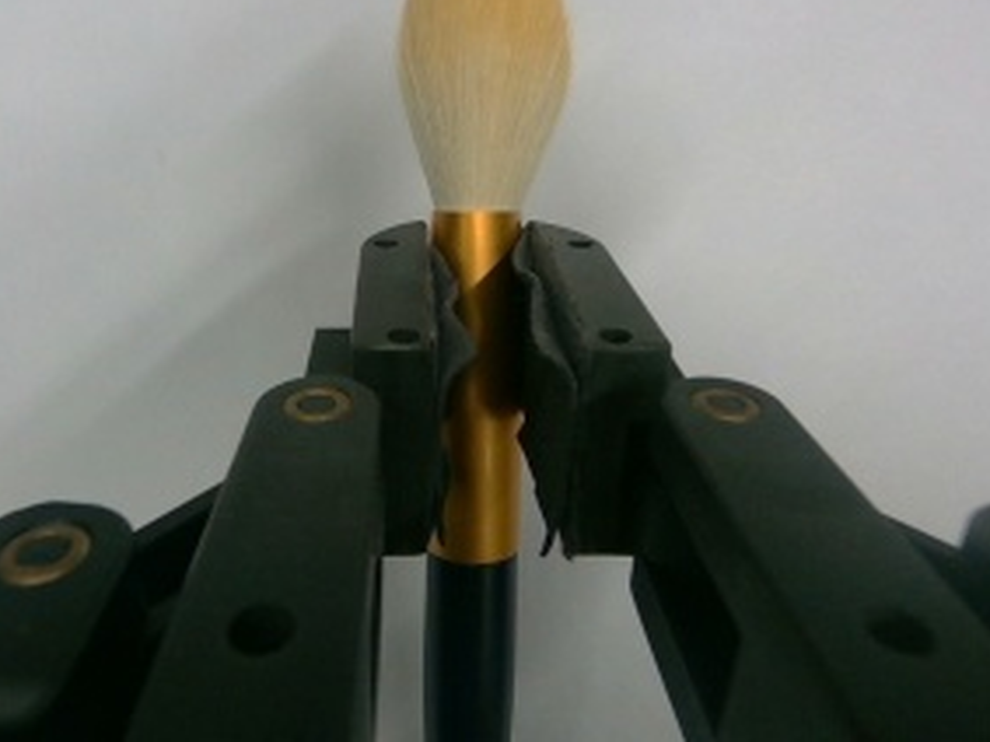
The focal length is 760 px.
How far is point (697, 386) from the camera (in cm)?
8.0
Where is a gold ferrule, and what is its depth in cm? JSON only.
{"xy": [477, 236], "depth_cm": 10.2}
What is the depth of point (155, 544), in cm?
7.0
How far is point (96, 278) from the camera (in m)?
0.136
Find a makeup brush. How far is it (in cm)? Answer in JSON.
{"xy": [481, 40], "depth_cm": 9.6}
